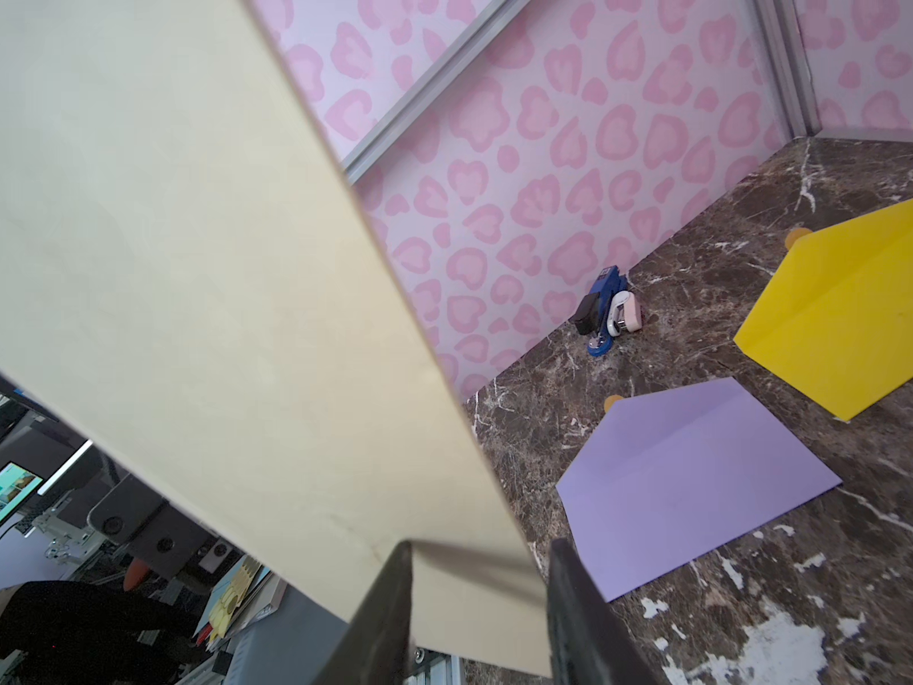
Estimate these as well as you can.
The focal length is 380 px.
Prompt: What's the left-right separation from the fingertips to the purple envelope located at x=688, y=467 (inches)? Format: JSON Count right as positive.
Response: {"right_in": 8.1}

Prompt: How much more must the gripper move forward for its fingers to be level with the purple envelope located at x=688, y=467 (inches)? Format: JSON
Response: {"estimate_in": 8.8}

